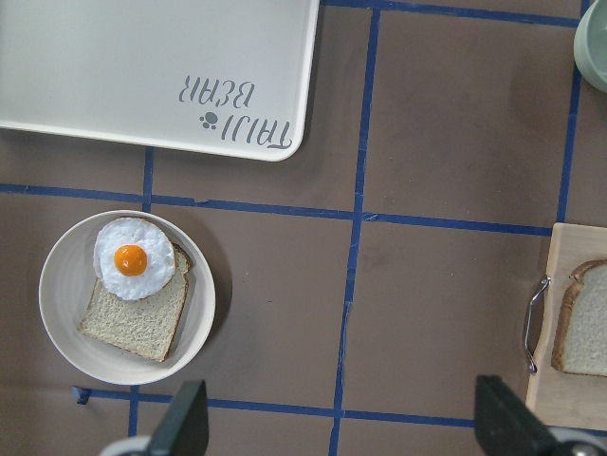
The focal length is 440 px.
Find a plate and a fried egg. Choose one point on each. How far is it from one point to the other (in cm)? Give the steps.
Plate: at (68, 273), depth ≈ 50.7 cm
Fried egg: at (134, 254), depth ≈ 48.0 cm
Difference across the image ≈ 8.9 cm
Depth difference = 50.7 − 48.0 = 2.7 cm
Total distance = √(difference across the image² + depth difference²) = √(8.9² + 2.7²) = 9.3 cm
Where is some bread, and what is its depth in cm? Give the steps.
Location: (580, 339)
Edges: (579, 266), (579, 373)
Span in the image = 373 − 266 = 107 px
Real span ≈ 12.1 cm
Distance from the camera = focal length × real span ÷ span in the image = 440 × 12.1 ÷ 107 = 49.8 cm
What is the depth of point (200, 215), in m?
0.51
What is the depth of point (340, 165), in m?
0.51
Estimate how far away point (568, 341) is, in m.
0.49
